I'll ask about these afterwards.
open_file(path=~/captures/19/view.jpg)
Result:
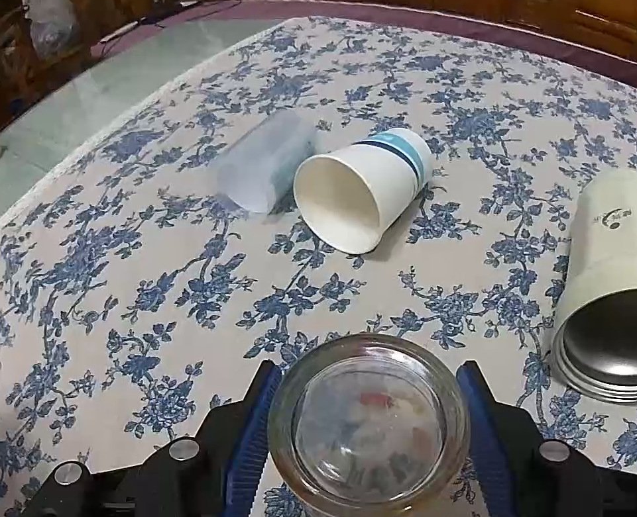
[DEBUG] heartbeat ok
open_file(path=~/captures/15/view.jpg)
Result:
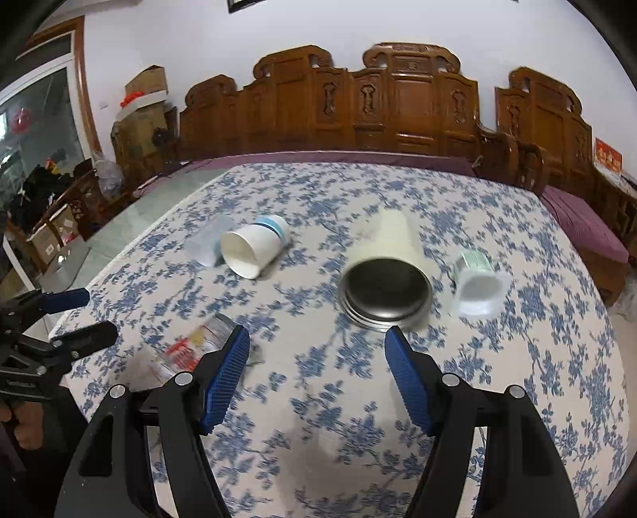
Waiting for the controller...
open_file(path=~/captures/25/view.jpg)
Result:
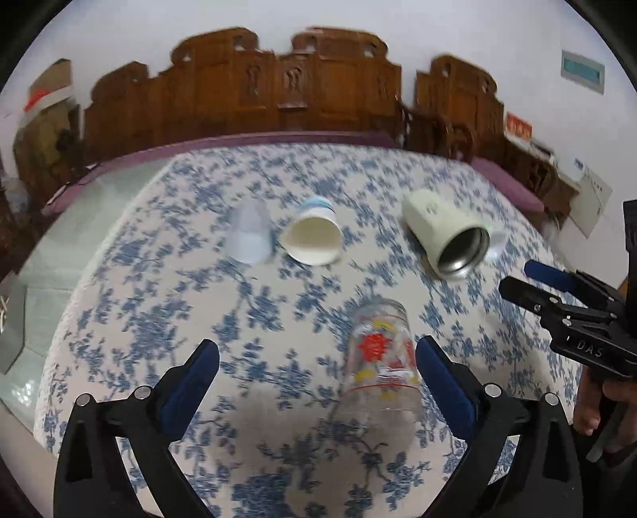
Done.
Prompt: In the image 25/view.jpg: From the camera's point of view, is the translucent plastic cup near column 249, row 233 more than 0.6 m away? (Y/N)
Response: N

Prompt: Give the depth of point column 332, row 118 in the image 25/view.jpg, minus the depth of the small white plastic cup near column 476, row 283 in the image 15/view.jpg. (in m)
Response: 0.930 m

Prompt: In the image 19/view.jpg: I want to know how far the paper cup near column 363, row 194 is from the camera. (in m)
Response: Roughly 0.245 m

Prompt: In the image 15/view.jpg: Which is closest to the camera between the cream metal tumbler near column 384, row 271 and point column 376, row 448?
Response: Point column 376, row 448

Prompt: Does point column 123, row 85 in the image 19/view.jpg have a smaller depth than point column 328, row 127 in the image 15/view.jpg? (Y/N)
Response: Y

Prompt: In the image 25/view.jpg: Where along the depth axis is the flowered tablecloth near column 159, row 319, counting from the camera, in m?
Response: Roughly 0.240 m

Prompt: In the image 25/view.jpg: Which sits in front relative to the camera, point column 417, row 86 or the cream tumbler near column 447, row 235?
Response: The cream tumbler near column 447, row 235

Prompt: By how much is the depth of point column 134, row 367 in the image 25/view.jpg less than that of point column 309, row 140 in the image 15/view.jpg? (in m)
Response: 1.101 m

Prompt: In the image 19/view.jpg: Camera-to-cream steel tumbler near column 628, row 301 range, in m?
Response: Roughly 0.186 m

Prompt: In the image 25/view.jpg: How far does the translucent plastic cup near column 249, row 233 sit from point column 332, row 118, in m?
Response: Roughly 1.176 m

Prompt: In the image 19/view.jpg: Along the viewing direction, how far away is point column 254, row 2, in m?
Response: Roughly 1.346 m

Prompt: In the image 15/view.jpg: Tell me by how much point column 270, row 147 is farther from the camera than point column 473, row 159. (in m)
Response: Roughly 0.442 m

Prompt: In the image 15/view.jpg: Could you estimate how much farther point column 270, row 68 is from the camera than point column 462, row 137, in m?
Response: Roughly 0.169 m

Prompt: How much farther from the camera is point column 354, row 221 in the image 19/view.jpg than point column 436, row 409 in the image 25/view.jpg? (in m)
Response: 0.077 m

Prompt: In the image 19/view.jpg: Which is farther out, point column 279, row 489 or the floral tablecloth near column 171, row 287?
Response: The floral tablecloth near column 171, row 287

